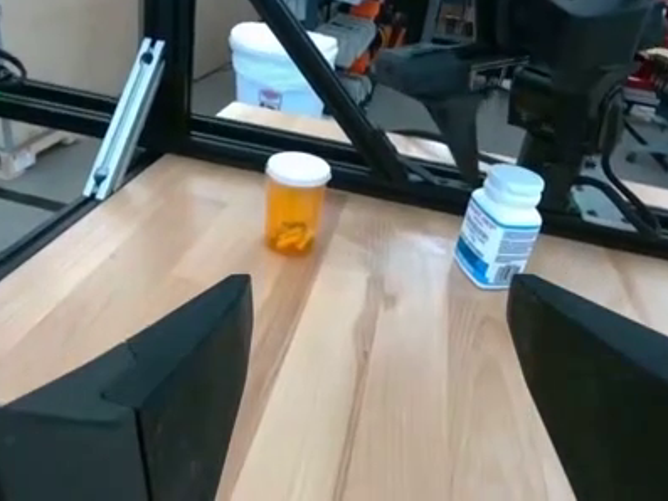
Would the gripper have to move left or right to meet the bottle at [502, 221]?
1. right 2. left
Answer: 1.
Advance the TCP 4.3 inches along its approach direction: would it remain short of the bottle at [502, 221]?
1. Yes 2. No
Answer: 1.
From the fingertips, how far forward (along the gripper axis) is the pale round cap at [300, 170]?
1. 11 inches 2. 16 inches
Answer: 1.
So is the pale round cap at [300, 170] left of the fingers, or right of them?
1. right 2. left
Answer: 2.
